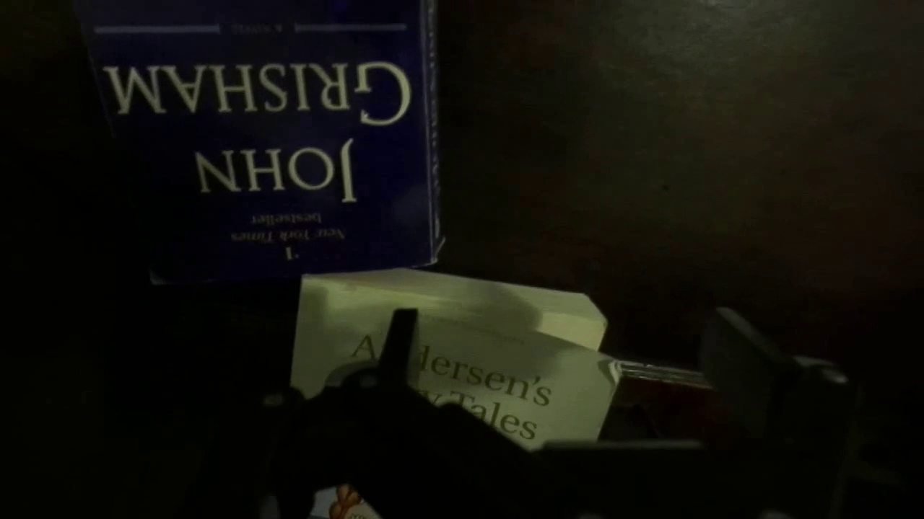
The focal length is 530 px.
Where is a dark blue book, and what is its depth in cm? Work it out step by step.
Position in the image: (289, 145)
Edge pixels: (117, 142), (437, 135)
Apparent size = sqrt((437 - 117)^2 + (142 - 135)^2) = 320 px
Physical size ≈ 10.7 cm
Depth = focal length * physical size / apparent size = 530 * 10.7 / 320 = 17.7 cm
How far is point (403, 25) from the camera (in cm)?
16.9
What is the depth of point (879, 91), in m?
0.220
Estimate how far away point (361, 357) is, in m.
0.213
